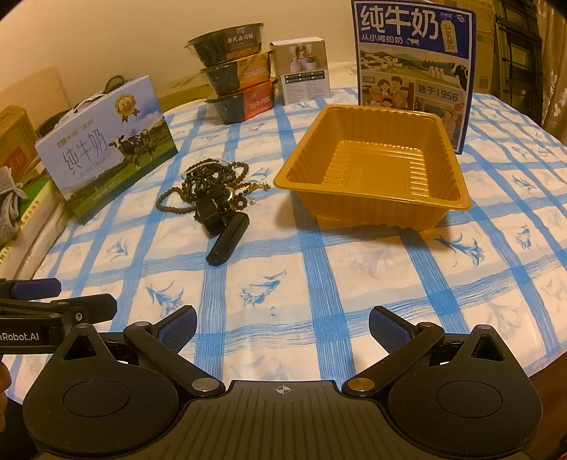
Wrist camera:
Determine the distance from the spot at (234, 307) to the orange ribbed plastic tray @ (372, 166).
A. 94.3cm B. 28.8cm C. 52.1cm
B
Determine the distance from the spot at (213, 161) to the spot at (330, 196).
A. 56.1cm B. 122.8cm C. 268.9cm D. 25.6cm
D
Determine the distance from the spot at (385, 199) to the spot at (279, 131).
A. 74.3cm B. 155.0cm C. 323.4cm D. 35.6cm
D
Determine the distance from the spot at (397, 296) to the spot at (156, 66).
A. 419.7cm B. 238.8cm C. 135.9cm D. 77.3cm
C
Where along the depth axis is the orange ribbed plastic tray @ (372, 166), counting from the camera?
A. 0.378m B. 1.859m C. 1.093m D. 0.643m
A
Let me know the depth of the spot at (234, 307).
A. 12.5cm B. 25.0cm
B
